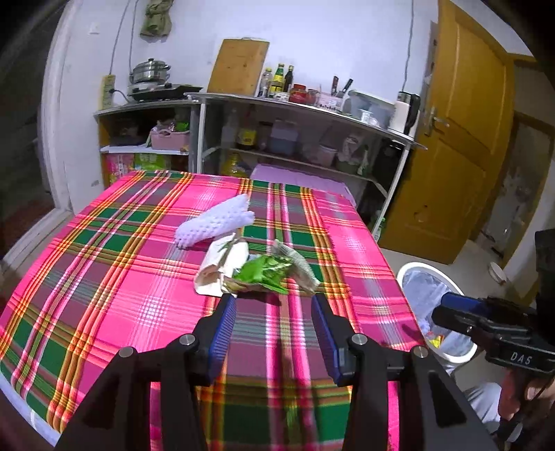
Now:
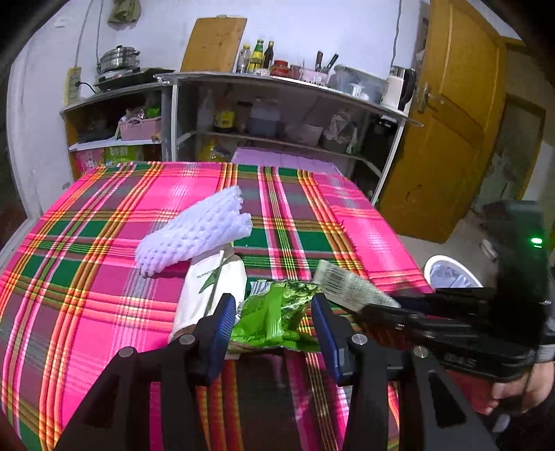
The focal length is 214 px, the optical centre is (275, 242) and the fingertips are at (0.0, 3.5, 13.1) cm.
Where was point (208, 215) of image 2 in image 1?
[227, 209]
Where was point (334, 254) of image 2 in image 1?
[315, 248]
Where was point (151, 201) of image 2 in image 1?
[184, 202]
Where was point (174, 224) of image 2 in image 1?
[205, 215]
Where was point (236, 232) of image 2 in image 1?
[244, 220]
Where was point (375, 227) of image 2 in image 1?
[356, 233]
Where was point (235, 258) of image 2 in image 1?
[243, 240]
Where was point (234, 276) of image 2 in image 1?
[240, 250]
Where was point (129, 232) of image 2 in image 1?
[168, 221]
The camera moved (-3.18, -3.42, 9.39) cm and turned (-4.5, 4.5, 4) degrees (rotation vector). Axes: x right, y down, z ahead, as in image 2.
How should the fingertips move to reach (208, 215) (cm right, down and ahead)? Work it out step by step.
In image 1: (227, 209)
Lens distortion: small
With the camera's turn undone = (227, 209) rotated by (4.5, -4.5, -4) degrees = (205, 195)
Shift in y = 195 − 215 = -20 px
Pixels from centre = 195 − 242 = -47 px
Depth = (focal length × move down − pixels from centre × move ahead) ÷ shift = (214 × (-3.42) − (-47) × 9.39) ÷ (-20) = (-731.88 − (-441.33)) ÷ (-20) = -290.55 ÷ (-20) = 14.5 cm
Right of the camera ≈ -4.7 cm
Down from the camera ≈ -2.0 cm
From the fingertips = (right, down, depth) − fingertips = (-4.7, -2.0, 14.5) − (0.0, 3.5, 13.1) = (-4.7, -5.5, 1.4) cm
Between the fingers? no
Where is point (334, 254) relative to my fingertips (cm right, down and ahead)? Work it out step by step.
In image 1: (315, 248)
Lens distortion: small
With the camera's turn undone = (315, 248) rotated by (4.5, -4.5, -4) degrees = (298, 229)
Shift in x = 298 − 334 = -36 px
Pixels from centre = 298 − 275 = 23 px
Depth = (focal length × move right − pixels from centre × move ahead) ÷ shift = (214 × (-3.18) − 23 × 9.39) ÷ (-36) = (-680.52 − 215.97) ÷ (-36) = -896.49 ÷ (-36) = 24.9 cm
Right of the camera ≈ 7.1 cm
Down from the camera ≈ 1.4 cm
From the fingertips = (right, down, depth) − fingertips = (7.1, 1.4, 24.9) − (0.0, 3.5, 13.1) = (7.1, -2.1, 11.8) cm
Between the fingers? no
